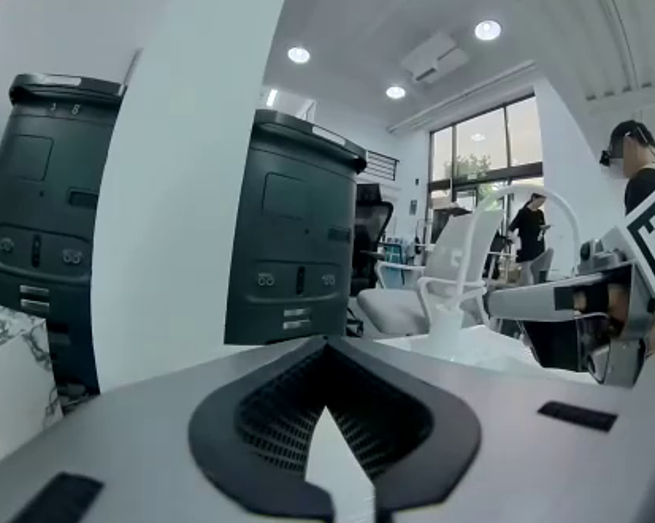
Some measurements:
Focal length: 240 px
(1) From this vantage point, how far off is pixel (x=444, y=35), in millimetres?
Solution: 3270mm
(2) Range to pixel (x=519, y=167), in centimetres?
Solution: 429.2cm
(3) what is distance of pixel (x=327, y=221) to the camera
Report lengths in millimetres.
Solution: 760mm
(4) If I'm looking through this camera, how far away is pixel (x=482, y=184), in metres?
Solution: 5.057m
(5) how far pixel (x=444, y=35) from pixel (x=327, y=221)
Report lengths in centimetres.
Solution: 559.8cm
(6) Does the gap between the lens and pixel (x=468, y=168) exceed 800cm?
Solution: no
